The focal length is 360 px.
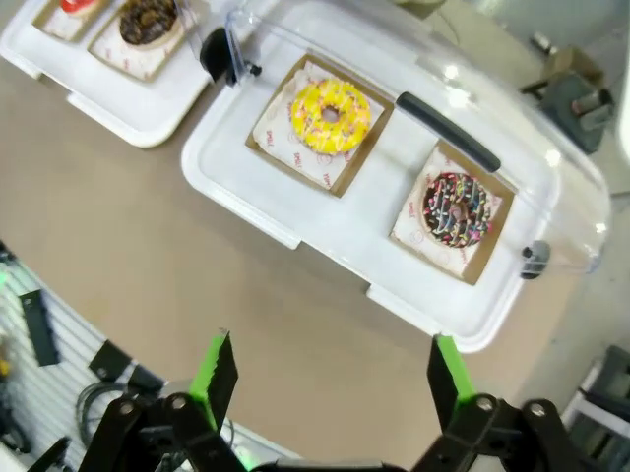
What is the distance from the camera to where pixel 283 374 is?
43.6cm

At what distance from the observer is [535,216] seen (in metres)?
0.441

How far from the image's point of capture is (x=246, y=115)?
1.360ft

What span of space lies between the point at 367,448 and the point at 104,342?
476mm

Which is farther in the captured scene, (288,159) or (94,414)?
(94,414)

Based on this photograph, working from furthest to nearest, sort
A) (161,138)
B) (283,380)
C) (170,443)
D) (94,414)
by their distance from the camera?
(94,414) → (283,380) → (161,138) → (170,443)

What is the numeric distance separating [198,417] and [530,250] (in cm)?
44.6

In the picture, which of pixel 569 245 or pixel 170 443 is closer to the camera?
pixel 170 443

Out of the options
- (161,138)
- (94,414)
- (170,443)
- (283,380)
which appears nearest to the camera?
(170,443)

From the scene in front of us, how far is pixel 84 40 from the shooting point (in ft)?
1.313

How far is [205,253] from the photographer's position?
42.7cm

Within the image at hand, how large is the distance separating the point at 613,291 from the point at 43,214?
2.124 metres

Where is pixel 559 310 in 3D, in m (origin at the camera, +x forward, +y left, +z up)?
(0.464, -0.384, -0.103)

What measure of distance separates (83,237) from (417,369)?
490 mm

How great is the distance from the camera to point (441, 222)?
0.404m

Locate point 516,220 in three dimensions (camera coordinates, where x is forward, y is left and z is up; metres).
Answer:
(0.441, -0.277, 0.034)

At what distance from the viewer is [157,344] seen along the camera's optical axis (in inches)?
16.70

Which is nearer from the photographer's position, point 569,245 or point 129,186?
point 129,186

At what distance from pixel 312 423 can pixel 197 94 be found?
45.3 centimetres

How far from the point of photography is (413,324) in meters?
0.426

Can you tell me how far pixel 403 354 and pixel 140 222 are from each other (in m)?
0.383

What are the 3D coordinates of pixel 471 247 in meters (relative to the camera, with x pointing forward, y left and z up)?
(0.436, -0.202, -0.003)

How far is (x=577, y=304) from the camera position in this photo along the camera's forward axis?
4.317 feet
